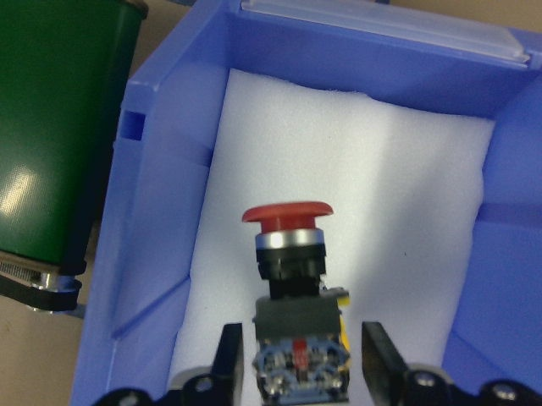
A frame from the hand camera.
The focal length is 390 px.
From the viewpoint of this shot, is pixel <438, 236> under 400 millimetres away? Answer yes or no.
Yes.
Estimate depth: pixel <123, 282>. Use mm. No need to be exact. Number only.
147
how far away is pixel <486, 199> from the camera in this shot
Use mm. No need to be exact. Number only.
226
So is pixel <292, 333> further from the camera than 290 millimetres, would you say? Answer yes or no.
No.
How far away does pixel <496, 155> sit from the point where this was shot, in mm? No need to be exact. Number only.
224
How far does the camera sit from pixel <459, 293>, in mm? No need to be exact. Number only.
232
Compute the norm of the vector from pixel <438, 236> to pixel <459, 293>. Use mm. No need to be exact. Number only.
35
